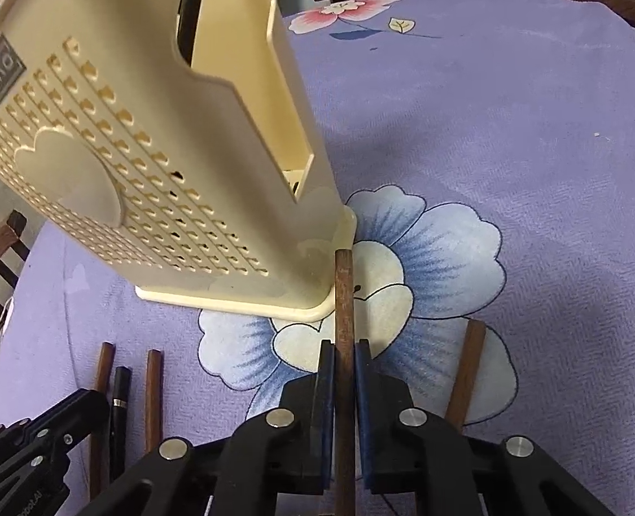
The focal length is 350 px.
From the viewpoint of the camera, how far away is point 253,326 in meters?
0.155

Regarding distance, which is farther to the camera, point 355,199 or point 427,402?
point 355,199

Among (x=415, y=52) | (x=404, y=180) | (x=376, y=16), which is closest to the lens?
(x=404, y=180)

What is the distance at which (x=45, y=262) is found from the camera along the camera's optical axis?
277 millimetres

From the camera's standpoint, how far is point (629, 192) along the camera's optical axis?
117mm

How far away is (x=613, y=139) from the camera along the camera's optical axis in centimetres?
13.5

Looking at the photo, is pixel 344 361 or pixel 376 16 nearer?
pixel 344 361

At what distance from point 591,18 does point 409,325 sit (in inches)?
15.10

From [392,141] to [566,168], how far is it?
0.328 ft

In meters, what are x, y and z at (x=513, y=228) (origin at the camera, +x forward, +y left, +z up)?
(0.134, -0.085, 0.013)

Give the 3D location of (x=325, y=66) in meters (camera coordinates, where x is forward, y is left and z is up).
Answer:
(0.280, -0.005, 0.172)

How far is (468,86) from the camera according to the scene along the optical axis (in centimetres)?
20.1

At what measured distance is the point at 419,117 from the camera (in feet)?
0.647

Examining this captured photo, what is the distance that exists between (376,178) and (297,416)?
0.447ft

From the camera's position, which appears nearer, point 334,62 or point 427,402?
point 427,402

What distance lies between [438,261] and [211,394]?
4.53 inches

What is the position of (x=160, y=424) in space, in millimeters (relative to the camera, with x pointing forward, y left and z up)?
(140, 76, -79)

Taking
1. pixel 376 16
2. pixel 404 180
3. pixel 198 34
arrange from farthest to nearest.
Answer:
1. pixel 376 16
2. pixel 404 180
3. pixel 198 34

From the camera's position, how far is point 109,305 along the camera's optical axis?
0.200 metres

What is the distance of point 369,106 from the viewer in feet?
0.724

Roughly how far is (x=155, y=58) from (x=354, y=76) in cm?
23.5

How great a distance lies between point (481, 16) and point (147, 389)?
420mm

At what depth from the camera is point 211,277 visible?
0.454 ft
